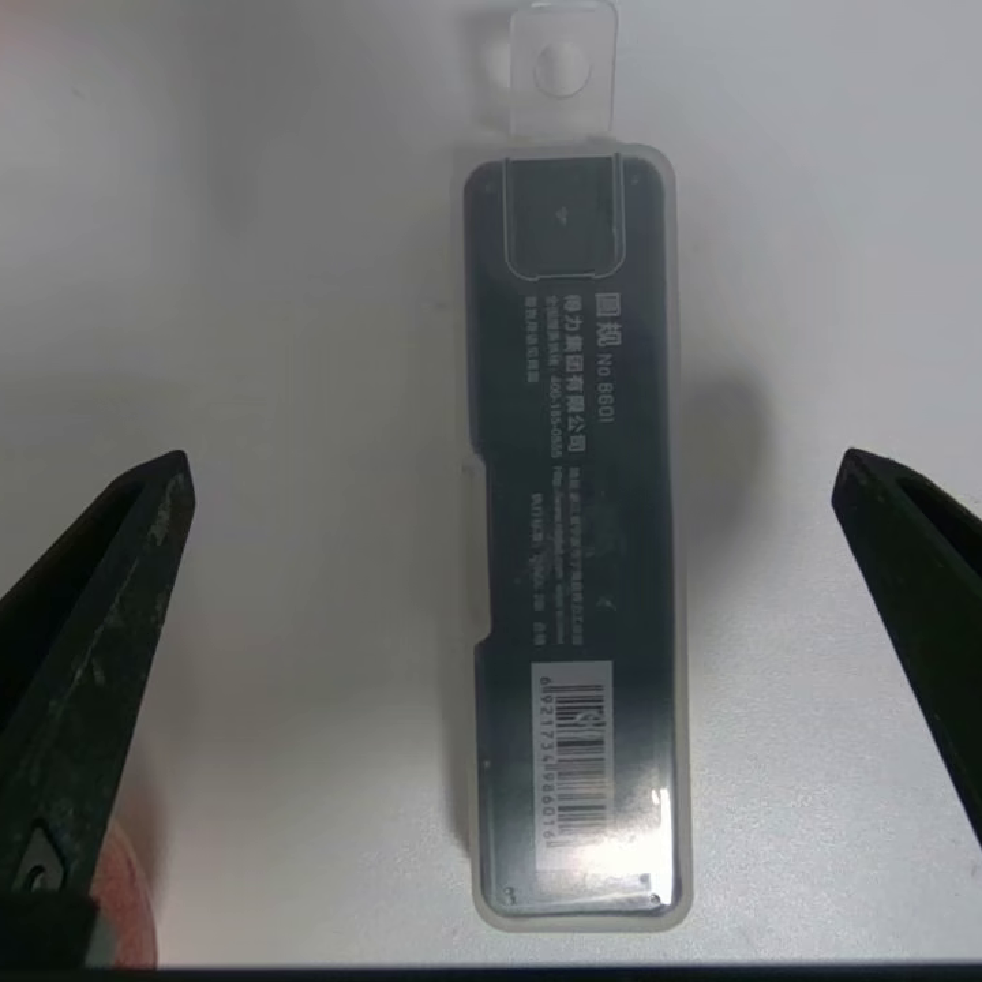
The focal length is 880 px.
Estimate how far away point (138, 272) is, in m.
0.165
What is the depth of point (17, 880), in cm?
6.9
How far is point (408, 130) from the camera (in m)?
0.162
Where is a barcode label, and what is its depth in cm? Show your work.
Pixel: (572, 683)
Edge pixels: (571, 662), (574, 866)
Size in the image = sqrt((574 - 571)**2 + (866 - 662)**2) = 204 px
True size ~ 3.4 cm
Distance = focal length * true size / size in the image = 880 * 3.4 / 204 = 14.7 cm
